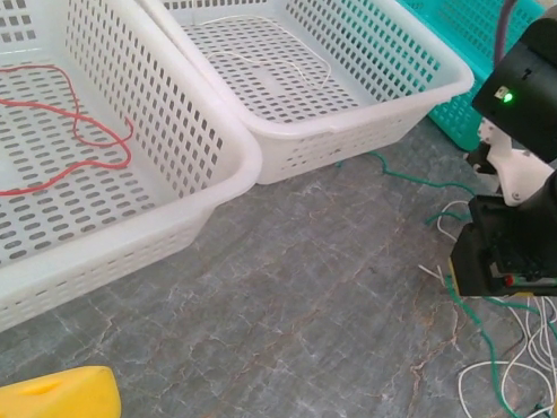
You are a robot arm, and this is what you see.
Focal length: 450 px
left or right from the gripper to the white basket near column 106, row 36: left
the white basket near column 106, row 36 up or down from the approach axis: up
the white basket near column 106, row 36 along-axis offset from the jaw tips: 0.338 m
